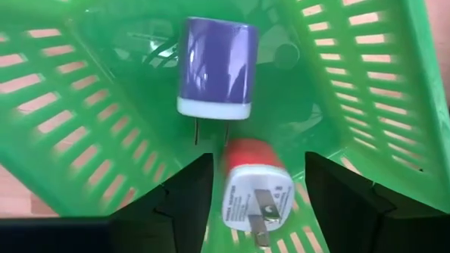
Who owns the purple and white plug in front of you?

Can't tell from the photo.

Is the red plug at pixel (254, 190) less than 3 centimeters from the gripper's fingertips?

Yep

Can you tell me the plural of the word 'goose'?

The plural of 'goose' is 'geese'.

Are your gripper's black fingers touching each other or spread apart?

The black fingers are spread apart.

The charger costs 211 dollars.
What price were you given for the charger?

211 dollars.

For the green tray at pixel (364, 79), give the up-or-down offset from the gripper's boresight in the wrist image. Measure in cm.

up: 4

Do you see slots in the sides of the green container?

Yes, the green container has rows of slots in its sides.

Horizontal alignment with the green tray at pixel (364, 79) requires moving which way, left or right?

right

